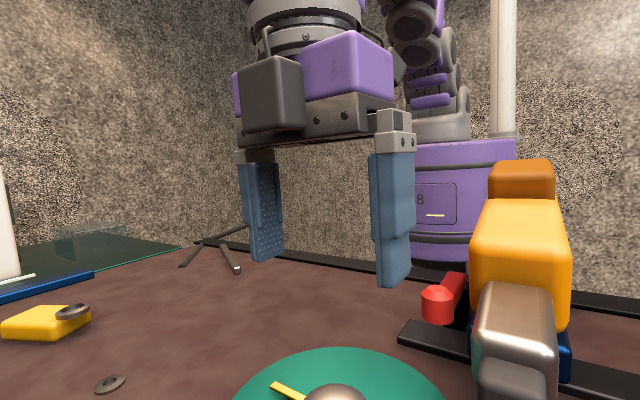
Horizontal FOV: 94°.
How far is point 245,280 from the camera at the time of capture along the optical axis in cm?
55.2

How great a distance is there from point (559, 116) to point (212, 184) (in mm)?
2351

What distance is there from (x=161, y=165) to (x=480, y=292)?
2212 mm

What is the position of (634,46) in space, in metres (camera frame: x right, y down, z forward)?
(1.546, -0.755, 1.464)

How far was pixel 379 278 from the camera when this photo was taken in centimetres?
16.5

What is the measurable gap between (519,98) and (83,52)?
2.533m

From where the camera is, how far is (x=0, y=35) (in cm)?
143.1

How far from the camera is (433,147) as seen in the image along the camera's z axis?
24.89 inches

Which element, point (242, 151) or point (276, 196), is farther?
point (276, 196)

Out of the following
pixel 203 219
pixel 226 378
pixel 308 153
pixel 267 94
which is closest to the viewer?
pixel 267 94

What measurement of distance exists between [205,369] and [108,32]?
2227 mm

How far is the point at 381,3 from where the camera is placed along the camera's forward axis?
0.529 meters

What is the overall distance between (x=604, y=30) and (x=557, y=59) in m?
0.209

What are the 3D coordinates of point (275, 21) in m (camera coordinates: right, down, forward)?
(-0.024, -0.098, 0.163)

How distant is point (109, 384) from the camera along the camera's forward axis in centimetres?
29.7

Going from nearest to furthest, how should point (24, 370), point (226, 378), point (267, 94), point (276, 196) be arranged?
point (267, 94) < point (276, 196) < point (226, 378) < point (24, 370)

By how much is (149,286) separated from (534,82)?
209.5 cm

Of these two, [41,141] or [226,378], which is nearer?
[226,378]

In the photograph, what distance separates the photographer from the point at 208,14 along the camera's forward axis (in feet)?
7.728

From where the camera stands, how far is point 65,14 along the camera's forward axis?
64.17 inches

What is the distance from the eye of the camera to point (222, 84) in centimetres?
247.2

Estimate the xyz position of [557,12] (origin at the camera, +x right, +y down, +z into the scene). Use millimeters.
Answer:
(1281, -1011, 1606)

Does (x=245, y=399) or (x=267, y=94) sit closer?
(x=267, y=94)
